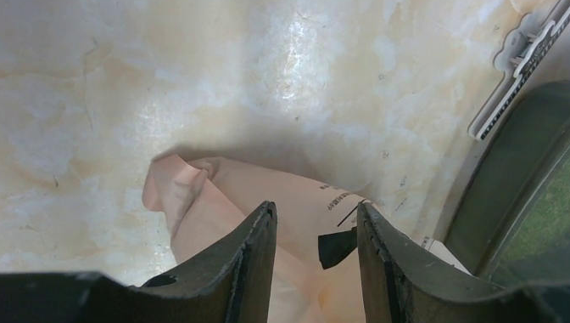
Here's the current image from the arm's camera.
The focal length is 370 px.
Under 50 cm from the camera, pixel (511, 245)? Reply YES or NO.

YES.

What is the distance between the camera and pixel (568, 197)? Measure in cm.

Approximately 24.7 cm.

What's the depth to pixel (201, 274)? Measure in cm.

Approximately 8.0 cm.

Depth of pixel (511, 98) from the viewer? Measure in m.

Approximately 0.288 m.

